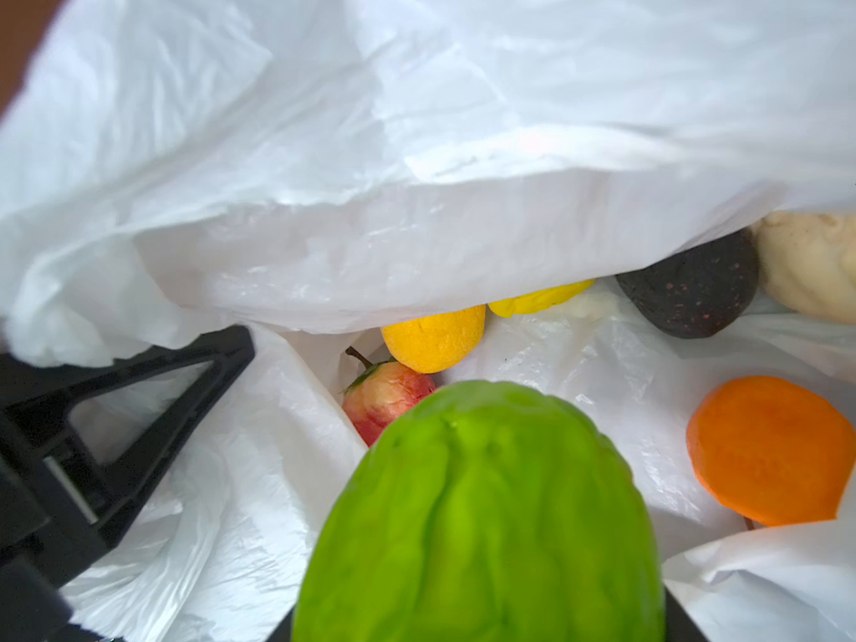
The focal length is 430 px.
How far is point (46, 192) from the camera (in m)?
0.070
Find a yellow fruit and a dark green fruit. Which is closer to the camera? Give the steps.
Yellow fruit: at (432, 342), depth ~ 21.9 cm
Dark green fruit: at (694, 289), depth ~ 17.9 cm
Comparison: 17.9 < 21.9
Closer to the camera: dark green fruit
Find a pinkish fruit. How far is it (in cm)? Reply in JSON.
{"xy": [385, 393], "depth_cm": 23.7}
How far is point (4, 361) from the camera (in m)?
0.107
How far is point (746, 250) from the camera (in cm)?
18.0
